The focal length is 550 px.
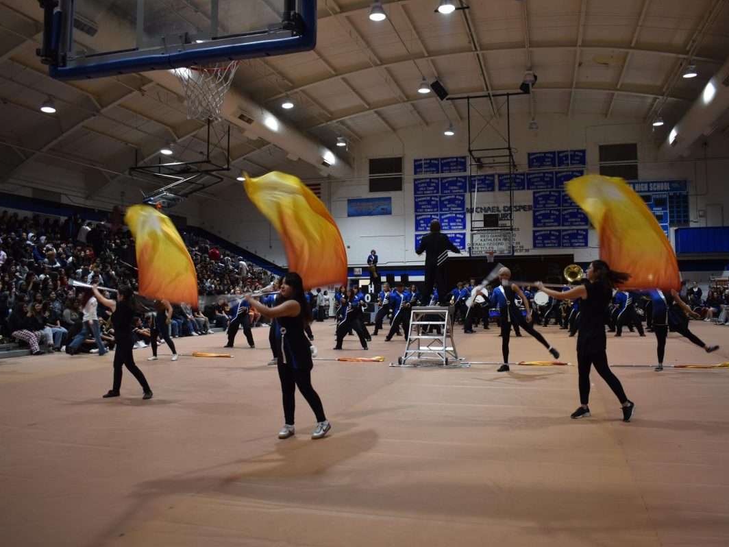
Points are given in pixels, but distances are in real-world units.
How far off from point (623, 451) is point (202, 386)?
6275 millimetres

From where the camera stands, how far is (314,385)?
8692 mm

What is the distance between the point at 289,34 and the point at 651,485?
17.7 ft

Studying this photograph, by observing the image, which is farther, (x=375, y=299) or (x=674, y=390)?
(x=375, y=299)

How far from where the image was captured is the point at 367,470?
452 centimetres

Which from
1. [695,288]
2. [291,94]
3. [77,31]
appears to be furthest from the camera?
[695,288]

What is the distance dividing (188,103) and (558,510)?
9.66 meters

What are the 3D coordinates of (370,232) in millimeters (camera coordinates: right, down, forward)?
(334, -2354, 31124)

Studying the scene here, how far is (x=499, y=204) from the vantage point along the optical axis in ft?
95.7

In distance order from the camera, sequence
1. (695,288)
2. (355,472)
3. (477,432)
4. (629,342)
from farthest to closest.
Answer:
(695,288), (629,342), (477,432), (355,472)

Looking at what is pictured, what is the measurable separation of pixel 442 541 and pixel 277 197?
5352 mm

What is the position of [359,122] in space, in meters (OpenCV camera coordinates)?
(-0.26, -7.78, 28.25)

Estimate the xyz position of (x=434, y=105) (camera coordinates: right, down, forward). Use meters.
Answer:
(3.44, -8.24, 26.83)

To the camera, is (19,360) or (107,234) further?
(107,234)

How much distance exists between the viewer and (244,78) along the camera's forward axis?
20.3 meters

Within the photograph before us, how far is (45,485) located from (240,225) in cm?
3051

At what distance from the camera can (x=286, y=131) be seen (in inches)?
930

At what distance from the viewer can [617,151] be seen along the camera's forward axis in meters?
27.8

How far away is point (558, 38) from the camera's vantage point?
19730 millimetres

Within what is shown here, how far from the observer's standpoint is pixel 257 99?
2182 cm

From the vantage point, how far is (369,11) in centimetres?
1695

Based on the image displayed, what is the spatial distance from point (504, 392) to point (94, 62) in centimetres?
683

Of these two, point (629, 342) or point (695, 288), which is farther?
point (695, 288)
